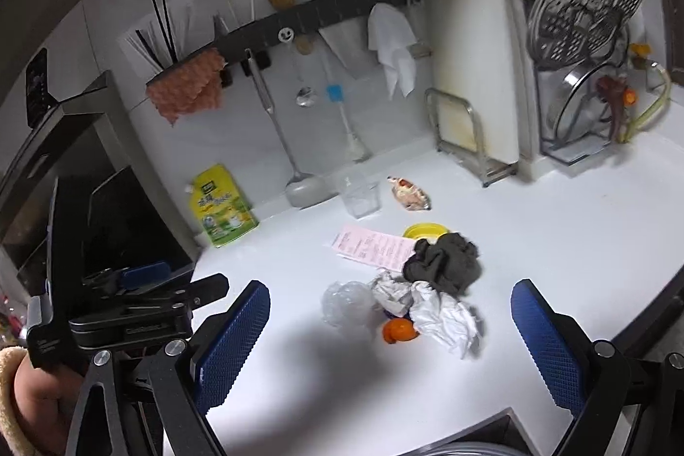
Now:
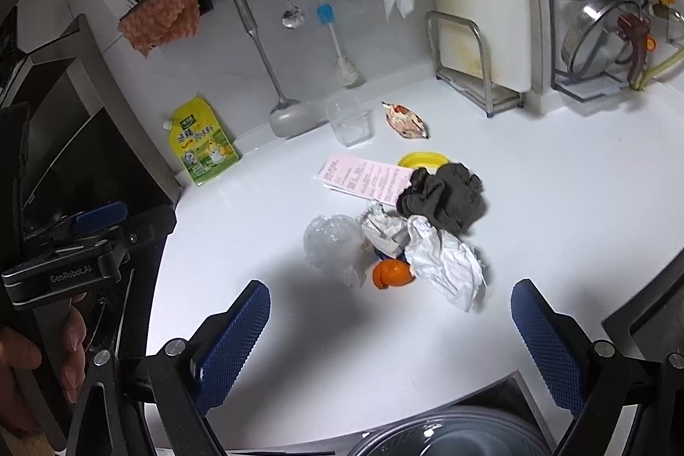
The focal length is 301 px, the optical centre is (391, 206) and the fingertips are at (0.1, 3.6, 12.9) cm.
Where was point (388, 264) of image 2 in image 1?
[396, 323]
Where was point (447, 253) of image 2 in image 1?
[446, 311]
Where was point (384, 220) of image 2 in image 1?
[392, 285]
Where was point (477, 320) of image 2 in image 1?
[473, 366]
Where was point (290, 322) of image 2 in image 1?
[312, 376]
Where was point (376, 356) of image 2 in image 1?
[386, 401]
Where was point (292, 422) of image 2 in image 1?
out of view
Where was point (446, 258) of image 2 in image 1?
[445, 316]
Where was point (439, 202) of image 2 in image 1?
[438, 268]
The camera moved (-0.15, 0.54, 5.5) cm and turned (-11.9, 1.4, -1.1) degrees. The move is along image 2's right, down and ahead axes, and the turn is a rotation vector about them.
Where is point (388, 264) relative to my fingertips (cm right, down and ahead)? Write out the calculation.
In image 1: (396, 323)
Lens distortion: small
Corrected for the turn = (396, 323) rotated by (11.9, -1.4, 1.1) degrees = (387, 256)
Disparity in y = 256 - 264 = -8 px, too small to triangulate
Depth ≈ 30.6 cm
Right of the camera = (x - centre x) × depth / focal length = (388 - 391) × 30.6 / 301 = -0.3 cm
Down from the camera = (y - centre y) × depth / focal length = (264 - 206) × 30.6 / 301 = 5.9 cm
Offset = (right, down, depth) - fingertips = (-0.3, 5.9, 30.6) - (0.1, 3.6, 12.9) = (-0.4, 2.3, 17.7) cm
Between the fingers? no
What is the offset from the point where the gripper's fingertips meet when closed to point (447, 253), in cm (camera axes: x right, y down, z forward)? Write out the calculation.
In image 1: (446, 311)
Lens distortion: too large to triangulate
Depth ≈ 28.0 cm
Right of the camera ≈ 5.4 cm
Down from the camera ≈ 4.4 cm
Offset = (right, down, depth) - fingertips = (5.4, 4.4, 28.0) - (0.1, 3.6, 12.9) = (5.3, 0.8, 15.1) cm
Between the fingers? no
